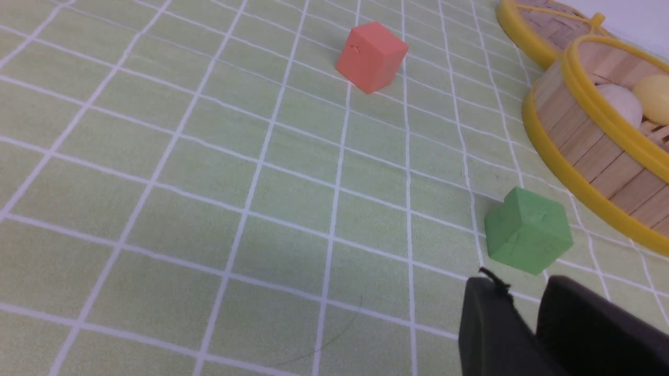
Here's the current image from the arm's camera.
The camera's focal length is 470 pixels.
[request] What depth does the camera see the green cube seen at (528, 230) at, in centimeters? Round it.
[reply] From the lens, the green cube seen at (528, 230) is about 28 cm away.
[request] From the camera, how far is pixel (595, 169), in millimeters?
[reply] Relative to the camera, pixel (595, 169) sits at a depth of 368 mm.
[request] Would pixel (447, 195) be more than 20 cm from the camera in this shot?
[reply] yes
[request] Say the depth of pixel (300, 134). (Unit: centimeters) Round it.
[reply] From the viewpoint of this photo, pixel (300, 134) is 31 cm away.
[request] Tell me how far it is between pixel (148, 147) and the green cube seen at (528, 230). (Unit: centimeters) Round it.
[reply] In the real scene, pixel (148, 147) and the green cube seen at (528, 230) are separated by 22 cm, point to point.
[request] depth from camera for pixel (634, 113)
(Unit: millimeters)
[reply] The camera sees pixel (634, 113) at a depth of 384 mm.
